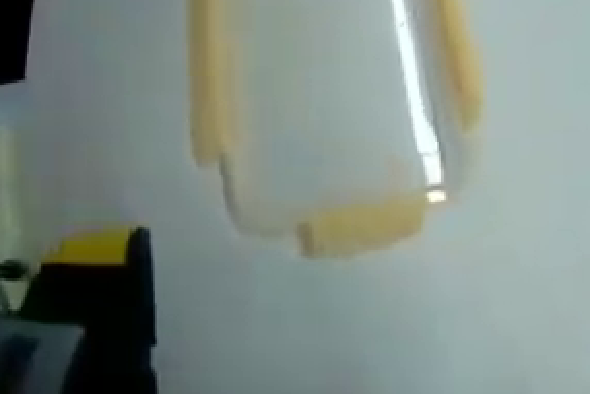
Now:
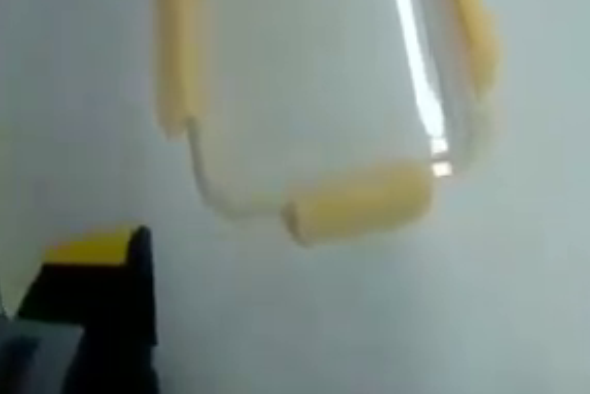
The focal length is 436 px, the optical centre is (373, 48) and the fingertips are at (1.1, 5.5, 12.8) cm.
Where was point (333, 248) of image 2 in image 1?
[336, 261]
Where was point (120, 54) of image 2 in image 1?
[156, 90]
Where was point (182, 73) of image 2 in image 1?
[214, 111]
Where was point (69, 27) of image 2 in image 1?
[106, 60]
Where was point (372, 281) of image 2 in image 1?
[371, 289]
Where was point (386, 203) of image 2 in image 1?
[385, 222]
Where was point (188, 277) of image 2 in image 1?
[195, 282]
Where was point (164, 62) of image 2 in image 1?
[196, 100]
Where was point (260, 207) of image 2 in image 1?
[279, 227]
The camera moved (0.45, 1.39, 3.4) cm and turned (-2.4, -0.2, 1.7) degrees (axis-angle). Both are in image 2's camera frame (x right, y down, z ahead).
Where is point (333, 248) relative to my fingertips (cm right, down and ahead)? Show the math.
In image 1: (336, 261)
Lens distortion: too large to triangulate
Depth ≈ 18.1 cm
Right of the camera ≈ -1.8 cm
Down from the camera ≈ 9.0 cm
From the fingertips = (right, down, depth) − fingertips = (-1.8, 9.0, 18.1) − (1.1, 5.5, 12.8) = (-2.9, 3.5, 5.3) cm
If I closed now, would that point be between the fingertips? no
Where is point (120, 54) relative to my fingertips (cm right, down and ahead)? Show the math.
In image 1: (156, 90)
Lens distortion: too large to triangulate
Depth ≈ 18.8 cm
Right of the camera ≈ -12.4 cm
Down from the camera ≈ 0.3 cm
From the fingertips = (right, down, depth) − fingertips = (-12.4, 0.3, 18.8) − (1.1, 5.5, 12.8) = (-13.5, -5.2, 6.0) cm
If I closed now, would that point be between the fingertips? no
